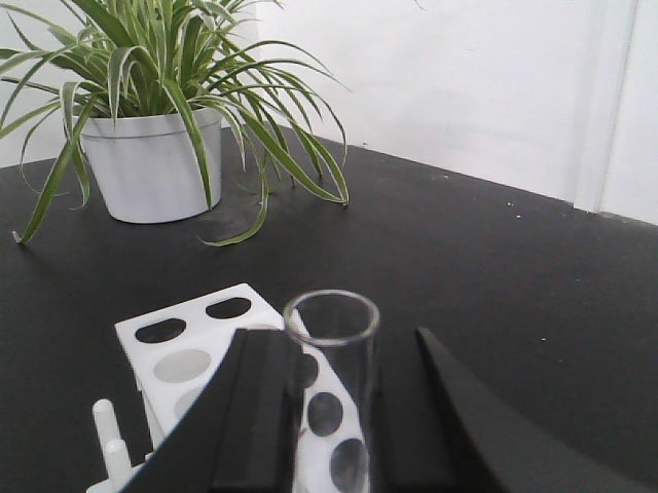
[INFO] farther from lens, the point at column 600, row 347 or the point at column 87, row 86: The point at column 87, row 86
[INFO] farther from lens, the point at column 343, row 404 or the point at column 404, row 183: The point at column 404, row 183
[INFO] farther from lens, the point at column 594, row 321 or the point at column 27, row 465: The point at column 594, row 321
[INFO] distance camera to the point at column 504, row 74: 64 centimetres
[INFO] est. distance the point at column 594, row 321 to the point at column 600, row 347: 3 centimetres
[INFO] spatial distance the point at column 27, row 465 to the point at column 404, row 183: 54 centimetres
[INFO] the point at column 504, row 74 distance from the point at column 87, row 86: 48 centimetres
